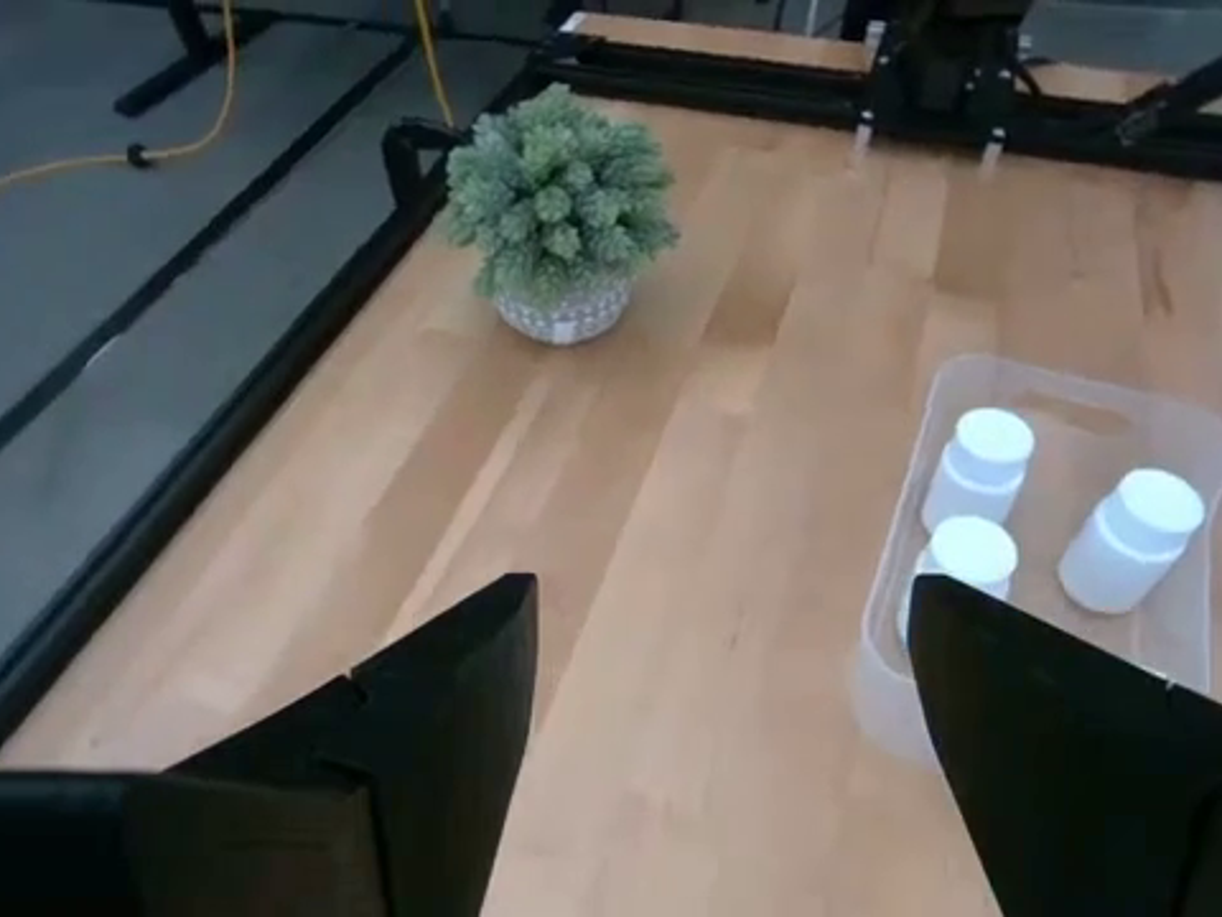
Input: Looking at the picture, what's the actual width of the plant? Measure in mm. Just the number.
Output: 140
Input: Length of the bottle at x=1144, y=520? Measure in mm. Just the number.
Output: 79
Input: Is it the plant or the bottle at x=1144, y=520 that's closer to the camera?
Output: bottle
